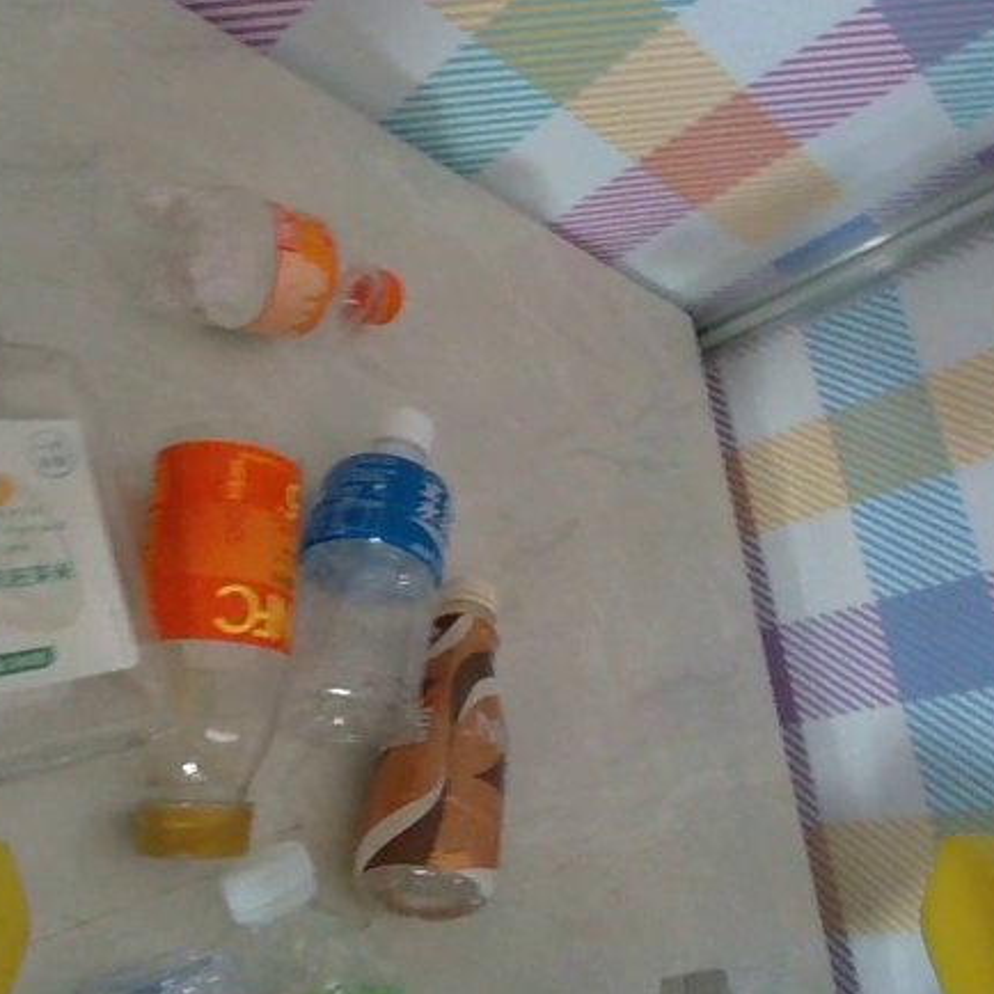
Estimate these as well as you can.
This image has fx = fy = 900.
(1) If the robot clears objects from left to right in the image, which does it pick first, the brown-labelled bottle at (434, 784) or the orange-labelled bottle at (221, 601)?
Solution: the orange-labelled bottle
(2) Which appears later when sweeping across the photo from right to left, the brown-labelled bottle at (434, 784) or the orange-labelled bottle at (221, 601)?
Solution: the orange-labelled bottle
